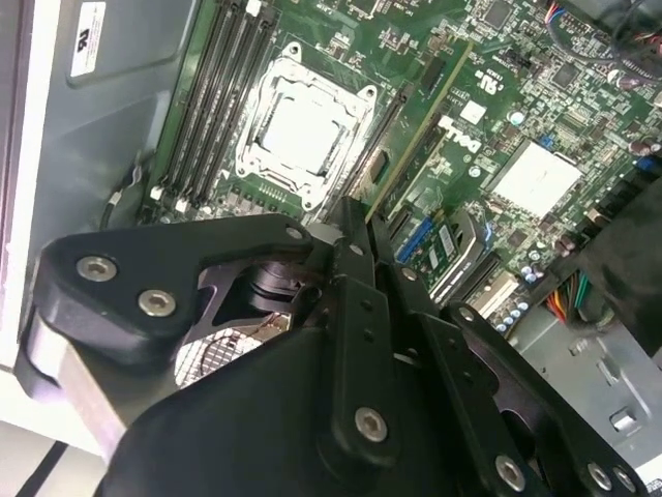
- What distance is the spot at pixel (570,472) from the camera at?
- Close to 7.9cm.
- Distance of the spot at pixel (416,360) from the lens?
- I'd estimate 9.5cm.
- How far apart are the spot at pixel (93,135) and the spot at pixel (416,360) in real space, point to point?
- ~20.3cm
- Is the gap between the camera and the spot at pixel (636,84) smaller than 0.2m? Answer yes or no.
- no
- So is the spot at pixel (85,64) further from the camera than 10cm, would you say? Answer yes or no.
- yes
